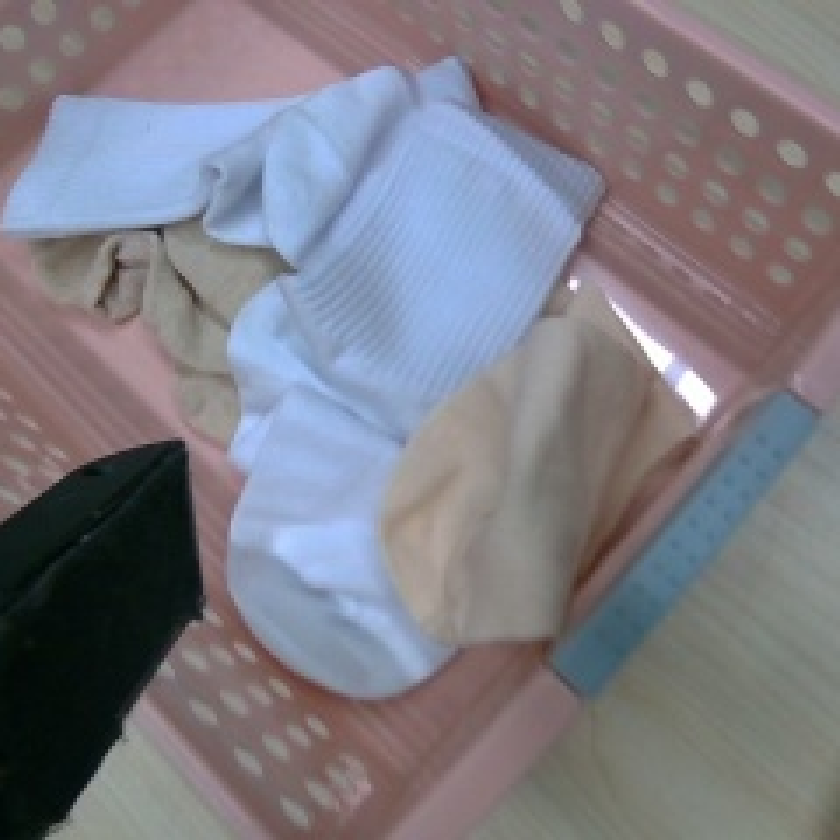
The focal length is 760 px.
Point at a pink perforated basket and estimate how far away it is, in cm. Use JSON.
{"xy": [764, 243], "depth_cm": 23.1}
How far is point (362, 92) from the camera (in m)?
0.259
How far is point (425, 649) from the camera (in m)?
0.229
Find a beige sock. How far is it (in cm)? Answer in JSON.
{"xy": [533, 453], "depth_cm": 18.7}
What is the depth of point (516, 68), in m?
0.255
